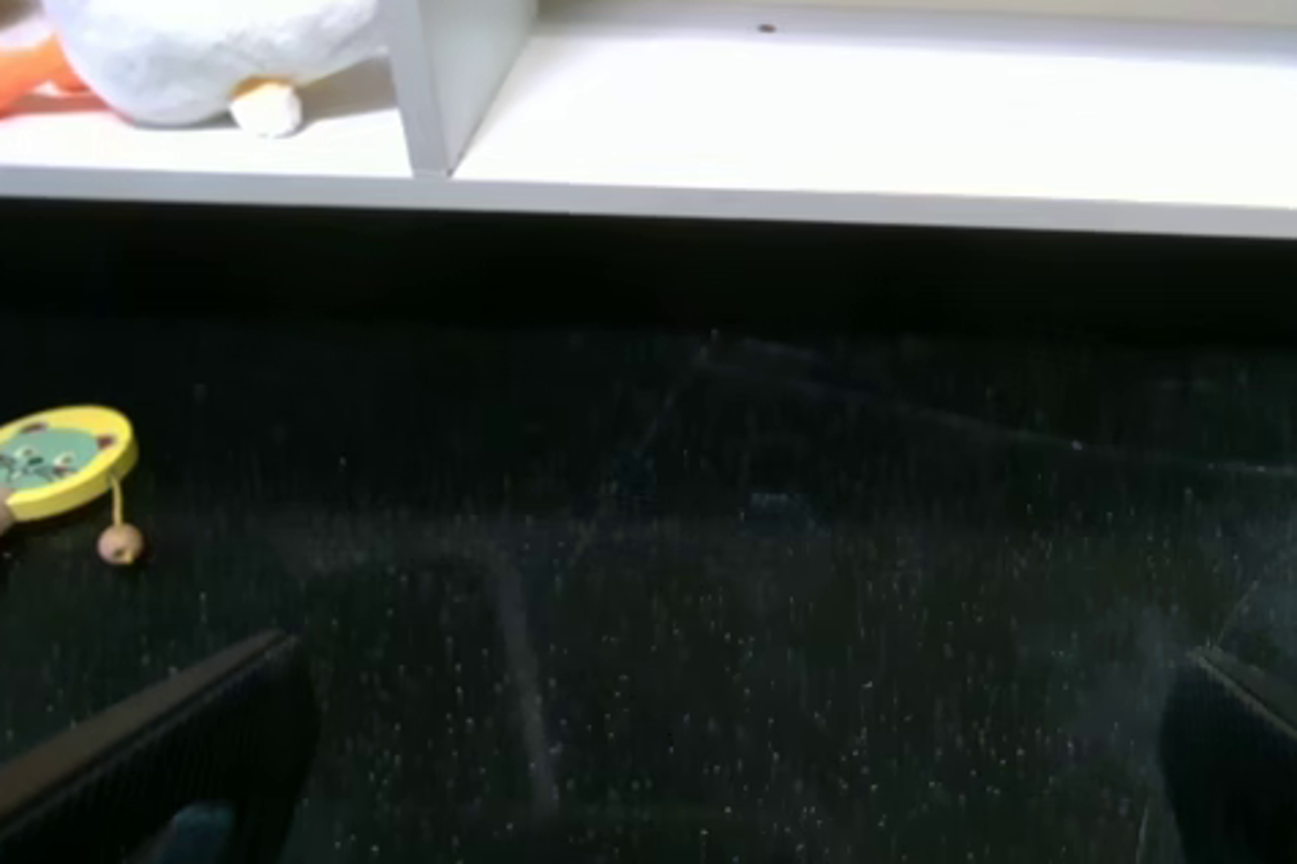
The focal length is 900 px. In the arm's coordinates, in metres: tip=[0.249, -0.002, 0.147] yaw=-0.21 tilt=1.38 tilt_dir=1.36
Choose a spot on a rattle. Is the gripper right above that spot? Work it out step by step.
Rattle: pixel (36, 472)
Going straight down, the gripper lands: below the picture
Error right in the picture: about -0.229 m
Error up in the picture: about 0.141 m
Picture right, in the arm's axes = (cos(yaw), sin(yaw)) = (cos(-0.21), sin(-0.21)) = (0.978, -0.208)
Picture up, in the arm's axes = (-sin(yaw), cos(yaw)) = (0.208, 0.978)
Move = error right * picture right + error up * picture up = -0.229 * (0.978, -0.208) + 0.141 * (0.208, 0.978) = (-0.195, 0.186) m
Goal = tip + move = (0.249, -0.002) + (-0.195, 0.186) = (0.054, 0.184) m
Distance to move = sqrt((-0.195)^2 + 0.186^2) = 0.269 m
Lined up (within 0.02 m)? 0.269 >= 0.02, so no
